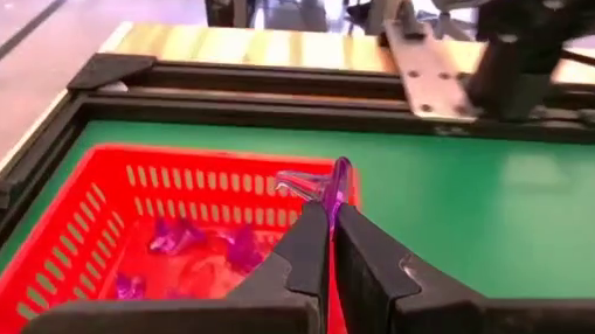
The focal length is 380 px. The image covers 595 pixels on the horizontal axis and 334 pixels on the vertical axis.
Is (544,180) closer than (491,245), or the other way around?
(491,245)

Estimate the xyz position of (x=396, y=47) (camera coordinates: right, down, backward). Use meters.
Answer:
(0.093, -0.112, -0.351)

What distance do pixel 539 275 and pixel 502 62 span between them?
0.513ft

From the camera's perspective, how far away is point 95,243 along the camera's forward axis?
0.615ft

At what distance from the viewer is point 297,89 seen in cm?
31.5

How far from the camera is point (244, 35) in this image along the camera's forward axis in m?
0.358

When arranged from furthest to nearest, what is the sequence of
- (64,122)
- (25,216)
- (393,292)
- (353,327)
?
(64,122) → (25,216) → (353,327) → (393,292)

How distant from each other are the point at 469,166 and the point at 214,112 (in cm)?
19.1

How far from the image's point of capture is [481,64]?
0.978 ft

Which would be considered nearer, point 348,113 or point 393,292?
point 393,292

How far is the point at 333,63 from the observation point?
33.3 centimetres

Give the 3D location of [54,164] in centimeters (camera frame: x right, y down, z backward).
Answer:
(-16.0, -0.2, -24.7)

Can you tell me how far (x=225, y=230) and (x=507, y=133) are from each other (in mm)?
228

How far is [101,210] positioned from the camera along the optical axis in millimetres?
192

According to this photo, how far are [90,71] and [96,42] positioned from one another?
1.836 metres

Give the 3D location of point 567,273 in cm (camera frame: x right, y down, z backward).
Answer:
(15.6, 6.2, -21.8)

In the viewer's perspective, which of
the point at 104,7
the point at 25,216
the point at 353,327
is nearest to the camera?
the point at 353,327

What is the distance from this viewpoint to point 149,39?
343mm

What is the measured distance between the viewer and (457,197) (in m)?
0.251

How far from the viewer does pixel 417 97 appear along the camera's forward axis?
298 mm

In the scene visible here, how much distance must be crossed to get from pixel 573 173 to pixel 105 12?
2.363 metres

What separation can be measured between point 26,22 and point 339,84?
2.306m

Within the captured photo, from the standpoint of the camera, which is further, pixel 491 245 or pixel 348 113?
pixel 348 113
